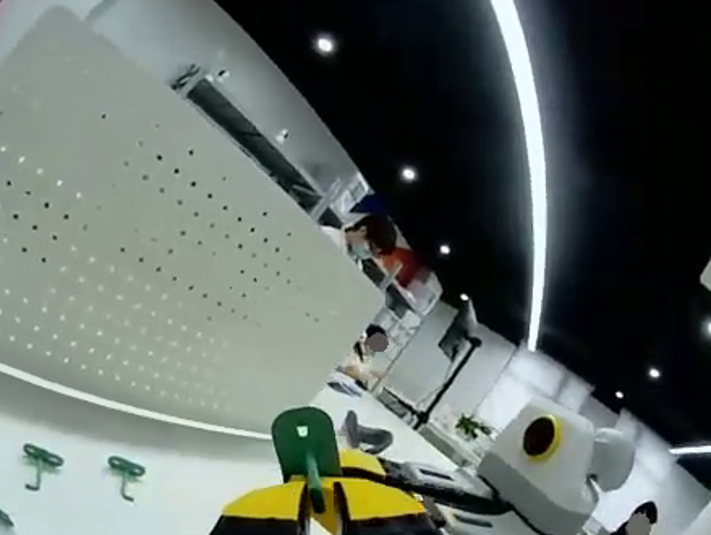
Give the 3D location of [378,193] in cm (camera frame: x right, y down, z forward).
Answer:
(30.3, -96.0, 438.3)

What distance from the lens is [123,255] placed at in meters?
0.31

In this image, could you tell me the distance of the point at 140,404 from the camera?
1.241ft

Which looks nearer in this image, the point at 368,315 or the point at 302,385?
the point at 302,385

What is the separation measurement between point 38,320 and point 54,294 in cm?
3.8

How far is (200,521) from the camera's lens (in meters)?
0.27

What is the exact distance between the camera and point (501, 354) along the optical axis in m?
5.56

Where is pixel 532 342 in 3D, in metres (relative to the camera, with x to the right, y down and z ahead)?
(2.942, 1.119, 5.020)

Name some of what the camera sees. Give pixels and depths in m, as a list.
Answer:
- white pegboard (114, 273): 0.308 m
- green hook (303, 448): 0.119 m

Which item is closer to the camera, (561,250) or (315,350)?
(315,350)

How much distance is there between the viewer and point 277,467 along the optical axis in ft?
1.70

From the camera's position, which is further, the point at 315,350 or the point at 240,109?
the point at 240,109

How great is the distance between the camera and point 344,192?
3.15m

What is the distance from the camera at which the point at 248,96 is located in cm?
263.6

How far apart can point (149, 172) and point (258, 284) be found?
0.22m

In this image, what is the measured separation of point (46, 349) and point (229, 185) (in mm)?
294

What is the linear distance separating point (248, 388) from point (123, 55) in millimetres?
509

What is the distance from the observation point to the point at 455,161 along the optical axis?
321.9 centimetres
